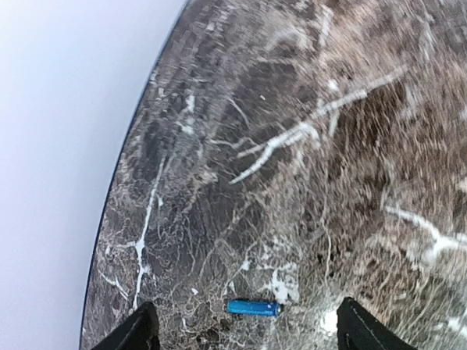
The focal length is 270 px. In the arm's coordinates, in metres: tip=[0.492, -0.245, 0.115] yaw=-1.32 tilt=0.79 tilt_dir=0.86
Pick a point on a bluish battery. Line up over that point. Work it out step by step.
Bluish battery: at (237, 307)
Where the gripper would land: (317, 274)
Offset right in the image ≈ -0.061 m
Offset up in the image ≈ -0.028 m
Image right, in the arm's axes = (cos(yaw), sin(yaw)) = (cos(-1.32), sin(-1.32)) = (0.248, -0.969)
Image up, in the arm's axes = (-sin(yaw), cos(yaw)) = (0.969, 0.248)
Move = offset right × image right + offset up × image up = -0.061 × (0.248, -0.969) + (-0.028) × (0.969, 0.248) = (-0.042, 0.052) m
Target = tip + move = (0.492, -0.245) + (-0.042, 0.052) = (0.450, -0.193) m
Distance to move = √((-0.042)² + 0.052²) = 0.067 m
Lined up before the move (within 0.02 m)? 0.067 ≥ 0.02, so no
